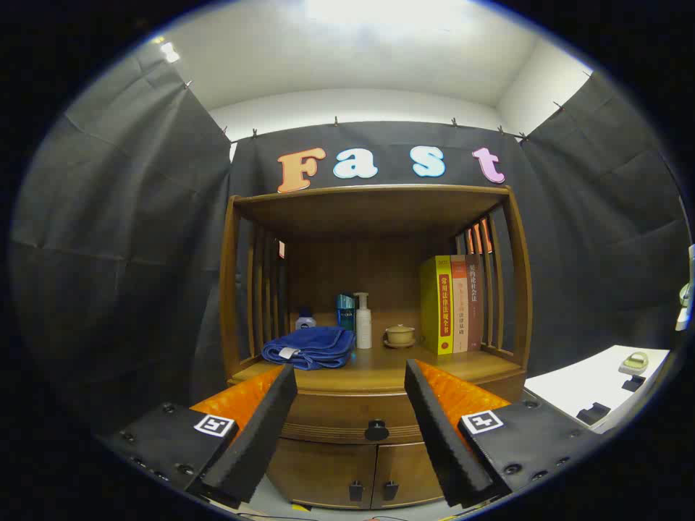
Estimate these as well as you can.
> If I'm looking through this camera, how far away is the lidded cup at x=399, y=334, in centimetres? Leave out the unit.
61.3
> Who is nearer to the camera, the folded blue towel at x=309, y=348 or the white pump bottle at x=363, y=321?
folded blue towel
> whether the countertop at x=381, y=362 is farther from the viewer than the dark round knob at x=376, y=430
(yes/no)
yes
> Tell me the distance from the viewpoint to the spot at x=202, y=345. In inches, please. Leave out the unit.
32.9
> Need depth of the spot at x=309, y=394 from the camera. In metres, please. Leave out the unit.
0.336
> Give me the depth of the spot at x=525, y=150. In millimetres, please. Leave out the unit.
1240
